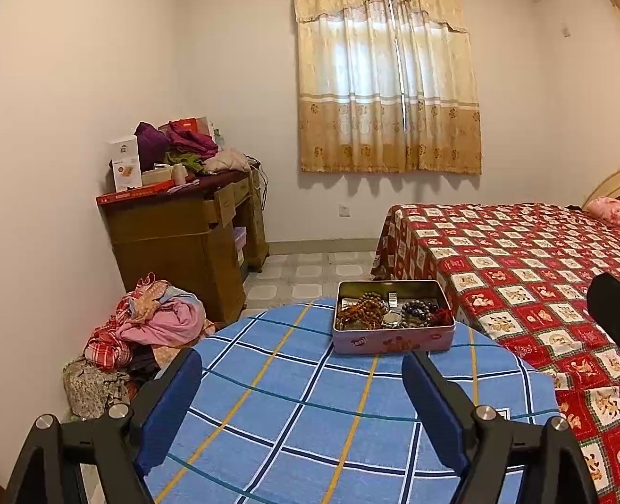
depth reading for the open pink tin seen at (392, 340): 42.0 centimetres.
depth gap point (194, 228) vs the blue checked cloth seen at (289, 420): 87.5 centimetres.
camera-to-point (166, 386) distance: 7.8 centimetres.
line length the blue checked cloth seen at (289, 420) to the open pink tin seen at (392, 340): 19.8 centimetres.
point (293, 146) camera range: 214.9 centimetres.
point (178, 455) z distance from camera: 25.5 centimetres.
